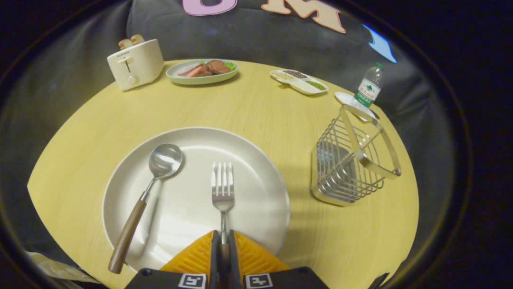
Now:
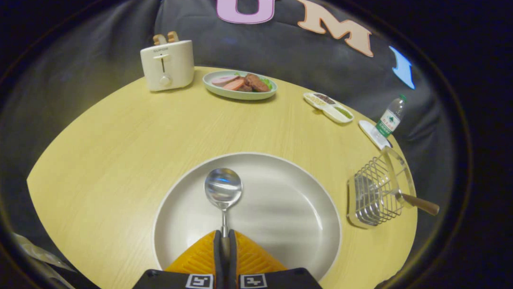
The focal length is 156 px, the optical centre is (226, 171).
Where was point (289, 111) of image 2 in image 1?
[250, 89]
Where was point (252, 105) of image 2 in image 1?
[212, 88]
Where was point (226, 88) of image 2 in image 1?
[187, 77]
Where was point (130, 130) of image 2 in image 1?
[105, 128]
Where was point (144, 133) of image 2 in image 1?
[114, 128]
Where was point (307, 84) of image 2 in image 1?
[277, 63]
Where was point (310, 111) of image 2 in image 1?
[275, 86]
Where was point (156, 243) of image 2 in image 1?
[112, 214]
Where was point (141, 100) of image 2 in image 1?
[115, 100]
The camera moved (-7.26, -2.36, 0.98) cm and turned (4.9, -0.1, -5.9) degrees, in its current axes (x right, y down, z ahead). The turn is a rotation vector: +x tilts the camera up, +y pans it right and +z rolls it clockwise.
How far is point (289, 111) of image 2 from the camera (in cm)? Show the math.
Match in image 1: (250, 89)
Lens distortion: too large to triangulate
Depth ~ 32.6 cm
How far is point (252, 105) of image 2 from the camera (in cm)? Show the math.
Match in image 1: (212, 88)
Lens distortion: too large to triangulate
Depth ~ 32.6 cm
